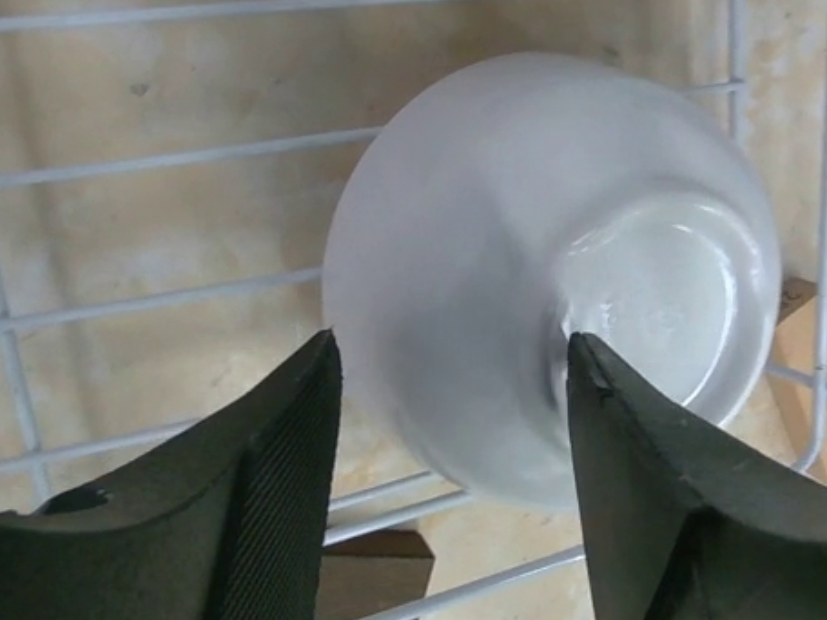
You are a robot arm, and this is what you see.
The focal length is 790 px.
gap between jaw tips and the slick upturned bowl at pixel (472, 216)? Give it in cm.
2.6
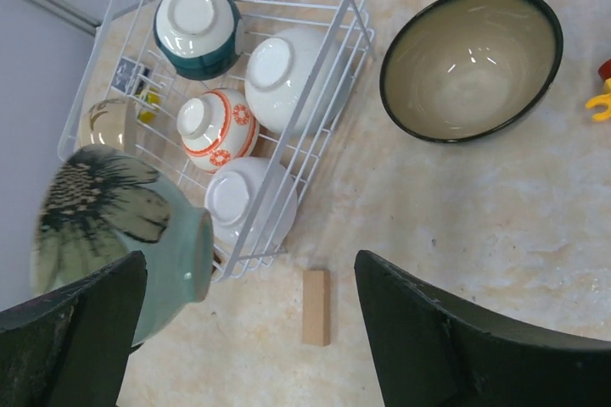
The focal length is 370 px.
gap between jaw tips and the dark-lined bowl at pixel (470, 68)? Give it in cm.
29.0
